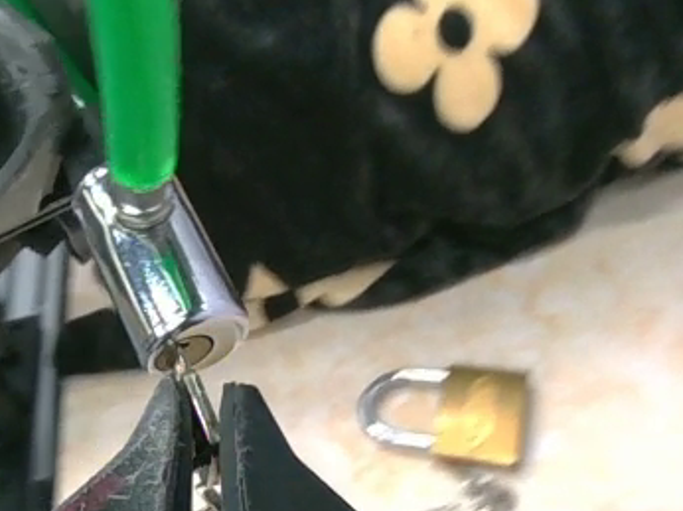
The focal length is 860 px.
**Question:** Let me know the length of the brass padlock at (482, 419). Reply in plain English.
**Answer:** around 10.7 cm

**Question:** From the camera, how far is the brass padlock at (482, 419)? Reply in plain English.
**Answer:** It's 50.8 cm away.

